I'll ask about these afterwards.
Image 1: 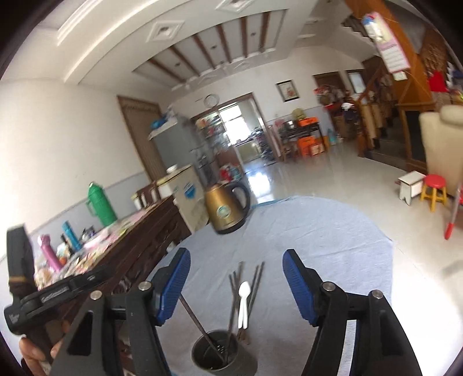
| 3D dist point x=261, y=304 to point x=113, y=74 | 3.03 m |
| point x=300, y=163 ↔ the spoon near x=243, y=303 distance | 3.67 m |
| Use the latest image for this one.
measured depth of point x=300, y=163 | 3.59 m |
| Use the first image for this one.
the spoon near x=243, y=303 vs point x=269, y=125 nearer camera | the spoon near x=243, y=303 |
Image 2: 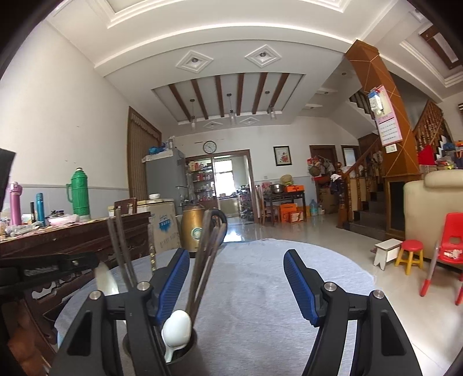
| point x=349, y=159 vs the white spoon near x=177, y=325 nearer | the white spoon near x=177, y=325 |
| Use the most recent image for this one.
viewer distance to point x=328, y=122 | 4.63 m |
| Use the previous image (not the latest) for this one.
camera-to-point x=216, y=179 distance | 3.67 m |
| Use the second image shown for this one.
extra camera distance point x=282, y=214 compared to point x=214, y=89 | 1.50 m |
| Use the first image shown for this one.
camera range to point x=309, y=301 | 0.07 m |
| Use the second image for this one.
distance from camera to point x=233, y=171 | 4.94 m |
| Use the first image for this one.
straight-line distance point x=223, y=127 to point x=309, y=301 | 4.82 m |
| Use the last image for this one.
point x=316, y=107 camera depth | 3.97 m |
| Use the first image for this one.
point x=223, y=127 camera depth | 4.42 m |
